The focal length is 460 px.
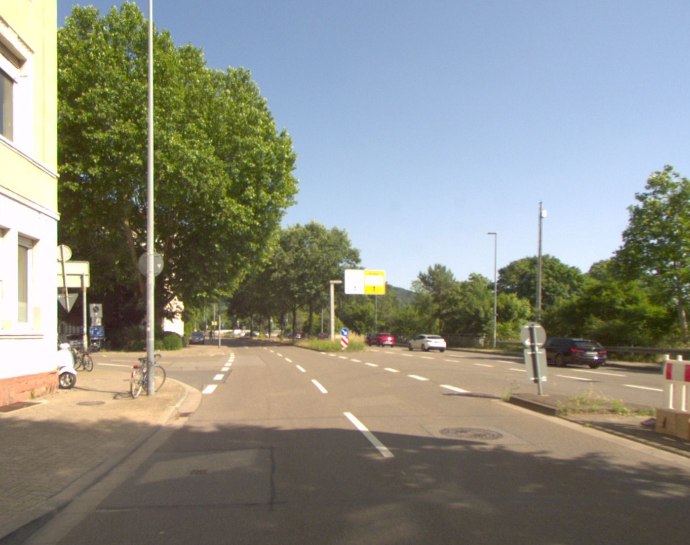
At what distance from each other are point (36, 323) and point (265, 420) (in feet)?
18.2

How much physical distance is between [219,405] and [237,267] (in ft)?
87.3

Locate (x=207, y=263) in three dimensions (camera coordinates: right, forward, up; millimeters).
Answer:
(-9866, 31942, 698)

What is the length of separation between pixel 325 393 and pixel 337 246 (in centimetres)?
3666

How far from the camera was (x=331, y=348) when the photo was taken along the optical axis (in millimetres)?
33561

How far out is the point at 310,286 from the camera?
4528 centimetres

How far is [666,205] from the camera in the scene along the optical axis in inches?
1093

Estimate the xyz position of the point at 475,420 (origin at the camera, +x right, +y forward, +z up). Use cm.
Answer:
(229, 851, -268)

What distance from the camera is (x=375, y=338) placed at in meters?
51.1

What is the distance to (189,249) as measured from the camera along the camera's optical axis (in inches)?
1254

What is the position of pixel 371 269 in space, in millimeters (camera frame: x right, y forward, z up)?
(2121, 45767, 130)

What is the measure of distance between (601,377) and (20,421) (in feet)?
59.4

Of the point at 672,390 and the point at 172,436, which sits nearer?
the point at 172,436

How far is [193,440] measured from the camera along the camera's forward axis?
22.1 feet

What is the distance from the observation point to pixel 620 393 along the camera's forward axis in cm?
1288

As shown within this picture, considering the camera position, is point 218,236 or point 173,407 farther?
point 218,236

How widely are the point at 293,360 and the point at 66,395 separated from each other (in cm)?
1394

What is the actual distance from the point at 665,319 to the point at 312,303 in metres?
28.3

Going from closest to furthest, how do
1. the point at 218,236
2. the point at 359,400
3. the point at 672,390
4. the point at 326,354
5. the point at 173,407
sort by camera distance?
the point at 672,390 < the point at 173,407 < the point at 359,400 < the point at 326,354 < the point at 218,236

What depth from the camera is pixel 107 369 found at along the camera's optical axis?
1891cm

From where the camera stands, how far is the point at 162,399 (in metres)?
9.97

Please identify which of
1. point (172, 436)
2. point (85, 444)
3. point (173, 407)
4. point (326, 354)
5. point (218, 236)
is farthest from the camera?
point (218, 236)

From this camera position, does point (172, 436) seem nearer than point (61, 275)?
Yes
